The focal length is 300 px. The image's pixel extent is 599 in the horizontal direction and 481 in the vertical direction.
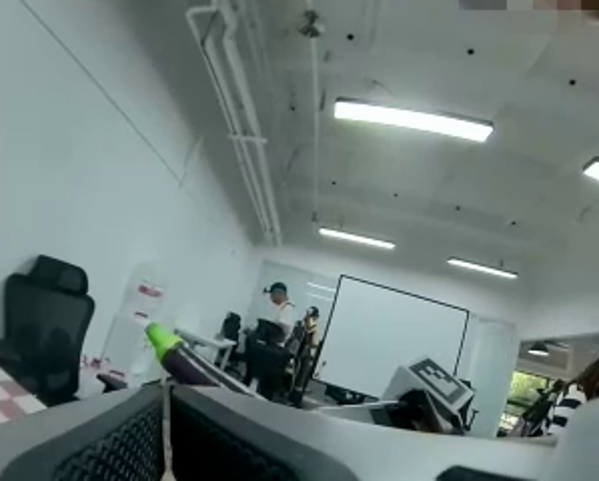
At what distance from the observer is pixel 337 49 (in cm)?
234.3

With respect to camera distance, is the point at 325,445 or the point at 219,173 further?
the point at 219,173

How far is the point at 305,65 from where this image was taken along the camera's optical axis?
255.5cm

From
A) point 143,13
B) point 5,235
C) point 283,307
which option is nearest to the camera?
point 5,235

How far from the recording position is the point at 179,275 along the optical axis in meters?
2.563

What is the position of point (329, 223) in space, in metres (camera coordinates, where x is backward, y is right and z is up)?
(-5.016, 0.471, 0.264)

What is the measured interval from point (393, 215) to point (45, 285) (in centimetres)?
427.6

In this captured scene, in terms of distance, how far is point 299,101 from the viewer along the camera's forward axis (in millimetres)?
2978

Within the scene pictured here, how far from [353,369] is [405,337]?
508mm

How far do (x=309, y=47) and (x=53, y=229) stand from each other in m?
2.386

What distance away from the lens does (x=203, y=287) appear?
3.176 metres

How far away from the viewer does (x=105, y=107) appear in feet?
4.205

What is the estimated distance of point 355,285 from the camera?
266.2cm

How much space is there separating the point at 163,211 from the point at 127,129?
74.9 centimetres

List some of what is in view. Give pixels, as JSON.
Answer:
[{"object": "green stem", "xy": [159, 345]}]

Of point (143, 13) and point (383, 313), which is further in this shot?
point (383, 313)

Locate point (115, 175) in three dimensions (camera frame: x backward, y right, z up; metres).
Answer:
(-1.499, -1.035, 0.392)

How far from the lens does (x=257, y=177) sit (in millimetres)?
3105
